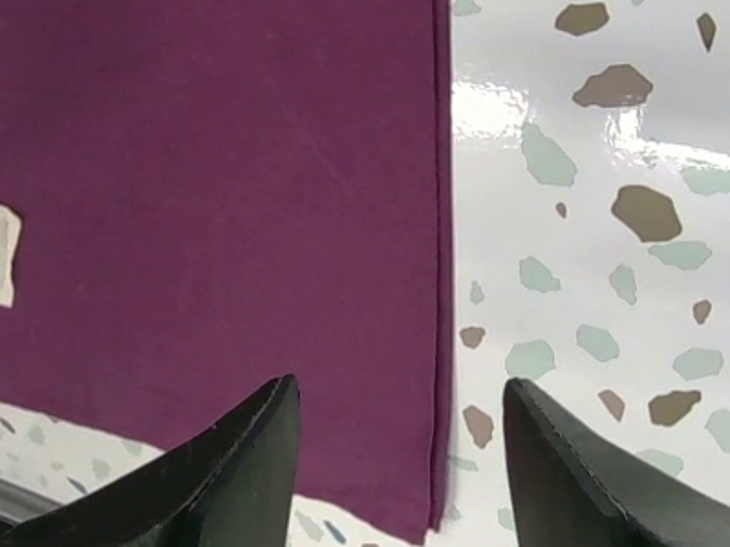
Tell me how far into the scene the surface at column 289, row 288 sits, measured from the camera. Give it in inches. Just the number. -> 11
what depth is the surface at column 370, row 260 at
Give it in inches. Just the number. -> 10
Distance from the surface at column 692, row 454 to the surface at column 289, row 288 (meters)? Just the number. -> 0.16
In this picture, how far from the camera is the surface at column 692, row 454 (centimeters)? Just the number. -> 24
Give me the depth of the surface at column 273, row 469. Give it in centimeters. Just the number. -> 12
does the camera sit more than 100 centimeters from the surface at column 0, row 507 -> Nope
